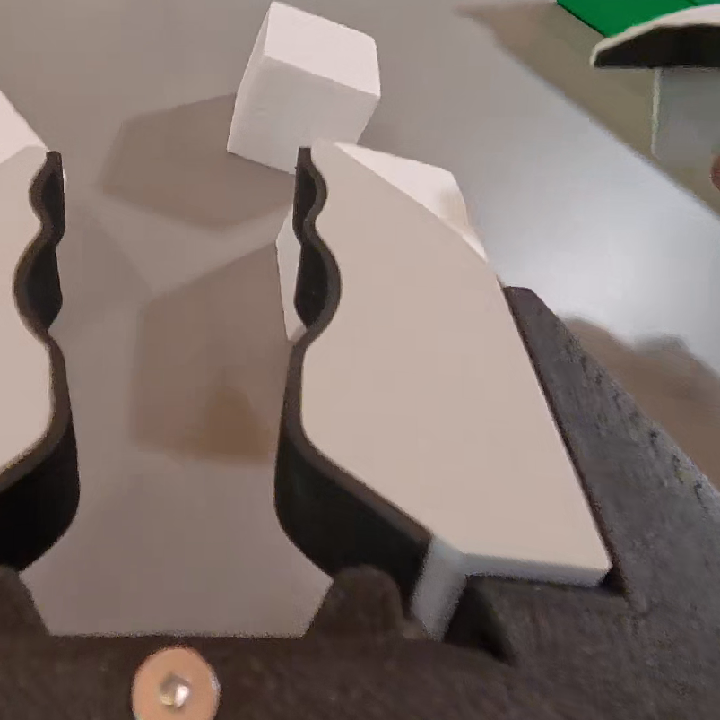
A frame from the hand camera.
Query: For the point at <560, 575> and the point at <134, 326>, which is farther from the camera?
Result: point at <134, 326>
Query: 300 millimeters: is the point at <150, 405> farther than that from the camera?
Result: nope
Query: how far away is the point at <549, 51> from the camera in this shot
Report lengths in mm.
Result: 504
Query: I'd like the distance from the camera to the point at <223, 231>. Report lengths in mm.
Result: 260
